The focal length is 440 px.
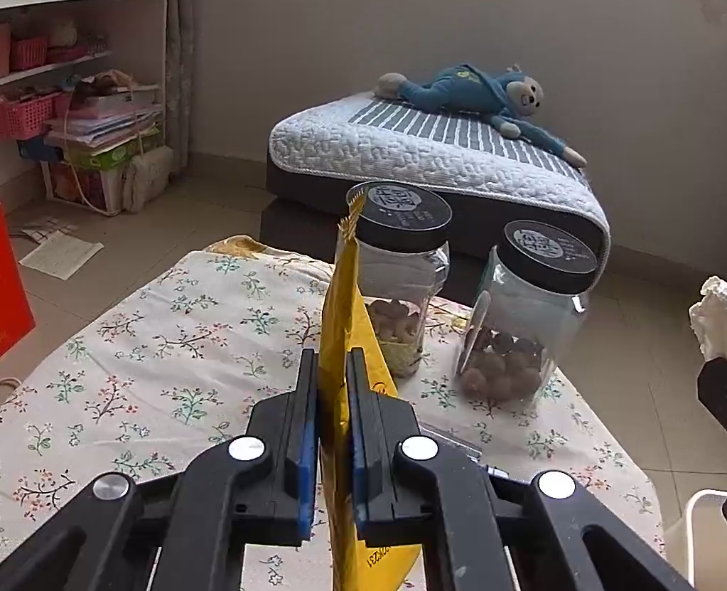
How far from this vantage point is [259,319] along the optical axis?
456 mm

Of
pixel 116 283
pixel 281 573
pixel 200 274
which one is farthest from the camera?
pixel 116 283

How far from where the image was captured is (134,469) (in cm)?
29.3

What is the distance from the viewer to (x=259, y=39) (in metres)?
1.08

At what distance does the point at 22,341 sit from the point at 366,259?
0.75m

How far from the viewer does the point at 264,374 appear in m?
0.40

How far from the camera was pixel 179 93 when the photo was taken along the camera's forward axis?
1.15 m

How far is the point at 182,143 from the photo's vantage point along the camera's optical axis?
4.051ft

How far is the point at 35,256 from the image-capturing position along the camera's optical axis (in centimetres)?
88.5

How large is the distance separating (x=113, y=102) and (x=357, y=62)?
0.67 m

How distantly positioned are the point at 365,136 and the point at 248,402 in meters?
0.46

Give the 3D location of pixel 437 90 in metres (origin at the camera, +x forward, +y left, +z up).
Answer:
(0.831, -0.159, 0.419)

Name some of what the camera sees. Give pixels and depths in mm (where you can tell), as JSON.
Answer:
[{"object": "floral tablecloth", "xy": [143, 376], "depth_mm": 371}, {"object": "flat yellow snack wrapper", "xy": [350, 553]}]

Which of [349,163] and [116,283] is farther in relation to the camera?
[116,283]

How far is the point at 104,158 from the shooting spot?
976mm

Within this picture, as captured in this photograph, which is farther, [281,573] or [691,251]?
[691,251]

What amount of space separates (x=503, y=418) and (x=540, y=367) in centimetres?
6.0

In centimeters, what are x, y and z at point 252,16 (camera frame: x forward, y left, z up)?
(104.5, 30.9, 79.7)
